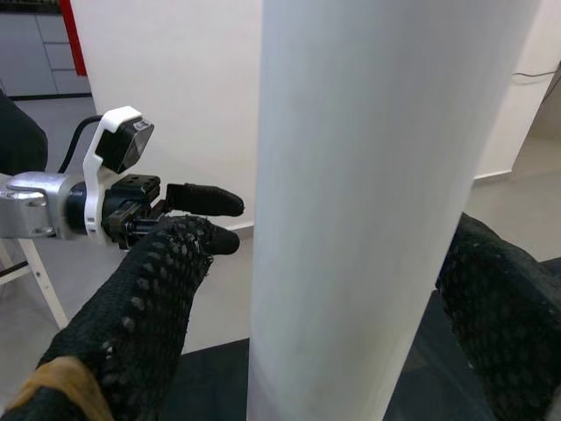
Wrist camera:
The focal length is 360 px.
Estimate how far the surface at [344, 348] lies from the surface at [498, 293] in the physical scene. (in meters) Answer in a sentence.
They're about 0.031 m apart.
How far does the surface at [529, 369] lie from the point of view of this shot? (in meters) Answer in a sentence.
The surface at [529, 369] sits about 0.061 m away.
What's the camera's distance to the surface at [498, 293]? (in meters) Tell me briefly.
About 0.068 m from the camera.
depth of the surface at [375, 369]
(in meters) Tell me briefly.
0.074 m or so.
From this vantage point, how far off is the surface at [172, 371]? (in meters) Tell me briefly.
About 0.073 m from the camera.
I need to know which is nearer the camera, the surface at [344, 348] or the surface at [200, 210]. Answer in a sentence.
The surface at [344, 348] is nearer.
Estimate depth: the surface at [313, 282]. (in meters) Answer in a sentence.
I'd say 0.065 m.
